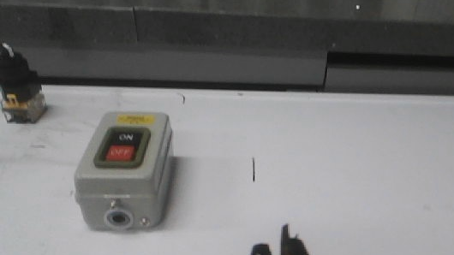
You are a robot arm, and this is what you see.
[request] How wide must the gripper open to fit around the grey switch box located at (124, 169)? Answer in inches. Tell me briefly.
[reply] Best guess: 3.1in.
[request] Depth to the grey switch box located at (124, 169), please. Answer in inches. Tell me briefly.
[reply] Estimated at 11.9in.
